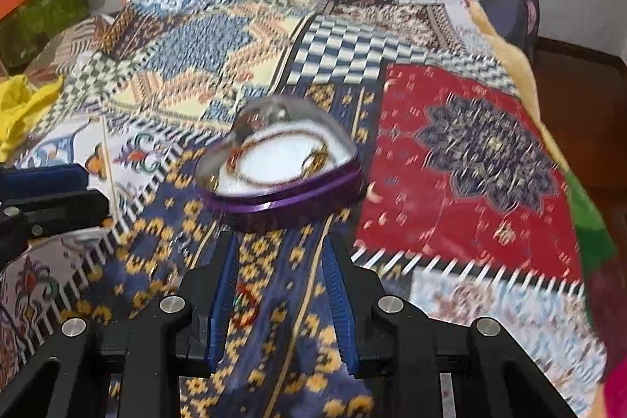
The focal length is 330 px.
Test: the round purple-rimmed jewelry box width greater than 50 millimetres? Yes
Quick check: how far is the round purple-rimmed jewelry box at pixel (x=293, y=204) from the bedspread at pixel (x=376, y=39)? A rough figure will do. 234 millimetres
the depth at the bedspread? A rough figure will do. 323 millimetres
